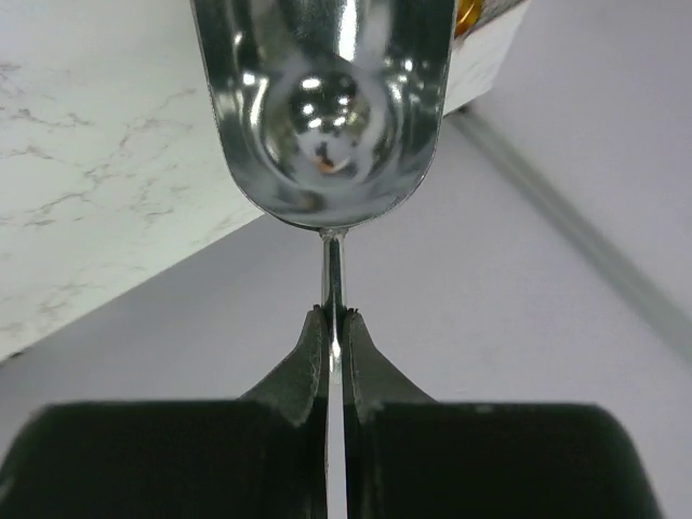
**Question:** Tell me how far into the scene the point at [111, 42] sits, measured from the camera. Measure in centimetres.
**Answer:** 24.0 cm from the camera.

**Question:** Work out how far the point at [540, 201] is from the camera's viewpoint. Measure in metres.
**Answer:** Looks like 0.581 m.

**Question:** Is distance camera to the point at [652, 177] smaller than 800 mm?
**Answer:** Yes

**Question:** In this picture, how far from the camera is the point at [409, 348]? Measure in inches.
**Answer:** Maybe 19.7 in.

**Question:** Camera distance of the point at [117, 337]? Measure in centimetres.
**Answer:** Roughly 48.9 cm from the viewpoint.

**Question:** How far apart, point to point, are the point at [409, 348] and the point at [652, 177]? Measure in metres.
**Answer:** approx 0.322 m

